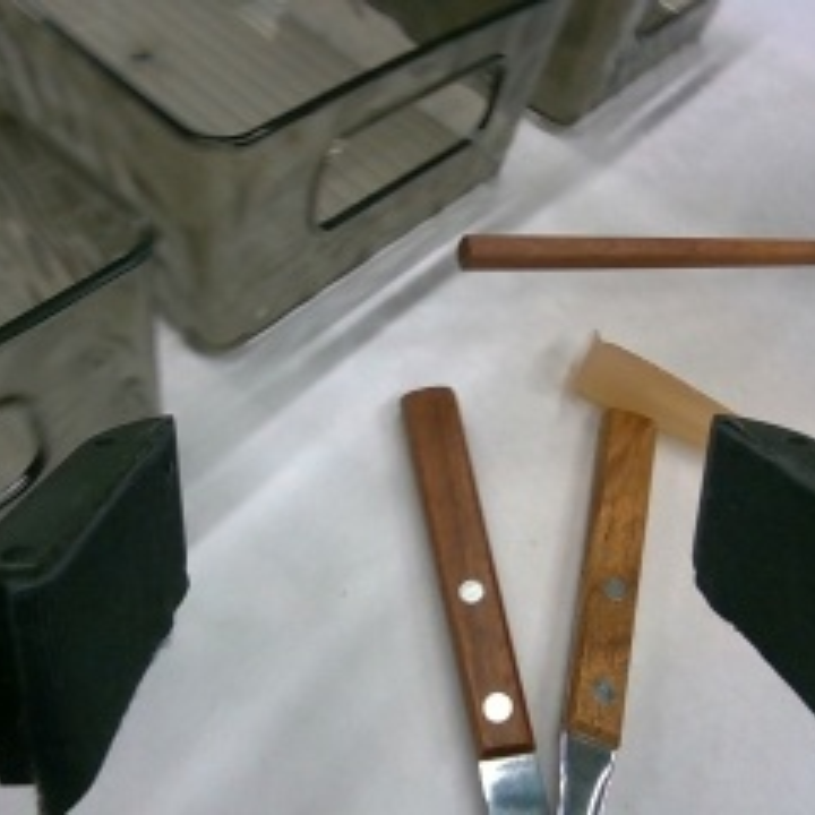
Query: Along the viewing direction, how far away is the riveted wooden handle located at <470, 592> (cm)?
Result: I'd say 18.0 centimetres.
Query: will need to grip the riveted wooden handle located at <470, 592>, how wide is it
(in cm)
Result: The riveted wooden handle located at <470, 592>: about 1.4 centimetres.
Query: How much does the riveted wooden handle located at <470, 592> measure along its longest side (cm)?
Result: Maybe 9.5 centimetres.
